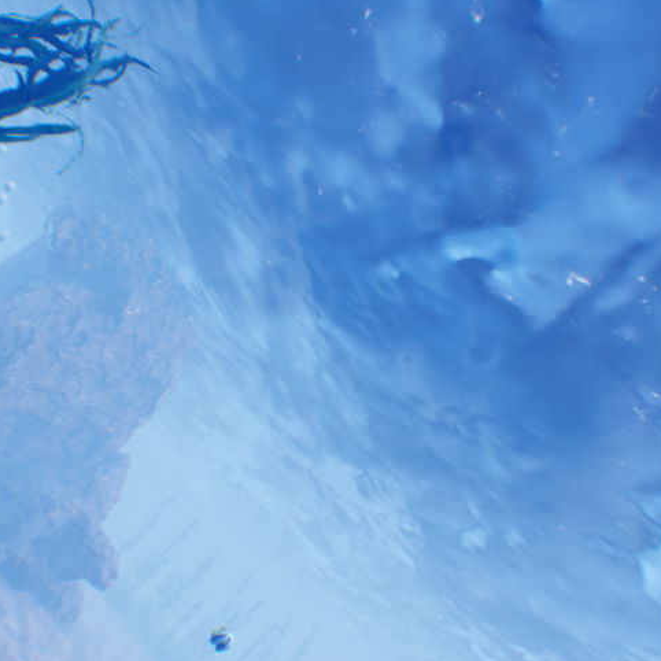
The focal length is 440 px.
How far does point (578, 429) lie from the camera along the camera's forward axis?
11.2 metres

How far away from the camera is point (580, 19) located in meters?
7.02

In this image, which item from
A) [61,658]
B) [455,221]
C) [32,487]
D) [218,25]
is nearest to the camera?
[455,221]

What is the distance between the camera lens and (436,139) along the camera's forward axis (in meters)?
9.51

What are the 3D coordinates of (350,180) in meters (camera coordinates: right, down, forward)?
(0.50, -3.83, 11.64)

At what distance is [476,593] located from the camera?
66.4 feet

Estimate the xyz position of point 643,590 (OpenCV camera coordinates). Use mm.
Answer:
(9357, 7801, 12735)

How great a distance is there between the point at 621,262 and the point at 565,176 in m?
1.94

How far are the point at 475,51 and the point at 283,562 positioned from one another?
172 ft

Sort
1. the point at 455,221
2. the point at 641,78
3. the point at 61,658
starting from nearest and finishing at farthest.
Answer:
the point at 641,78, the point at 455,221, the point at 61,658

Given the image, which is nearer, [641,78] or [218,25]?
[641,78]

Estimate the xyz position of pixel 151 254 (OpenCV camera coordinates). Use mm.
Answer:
(-8903, -3695, 21972)

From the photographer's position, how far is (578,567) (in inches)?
558

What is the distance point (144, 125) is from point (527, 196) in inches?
555

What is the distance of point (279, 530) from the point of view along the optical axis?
40436 millimetres

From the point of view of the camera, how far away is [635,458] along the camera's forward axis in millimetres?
10487

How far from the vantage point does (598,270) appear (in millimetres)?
8764

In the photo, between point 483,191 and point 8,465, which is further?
point 8,465

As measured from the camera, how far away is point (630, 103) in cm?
714

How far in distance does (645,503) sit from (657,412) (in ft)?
10.5

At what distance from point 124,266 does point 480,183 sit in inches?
688

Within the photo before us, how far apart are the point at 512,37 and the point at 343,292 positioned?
803cm

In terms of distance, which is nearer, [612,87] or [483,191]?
[612,87]
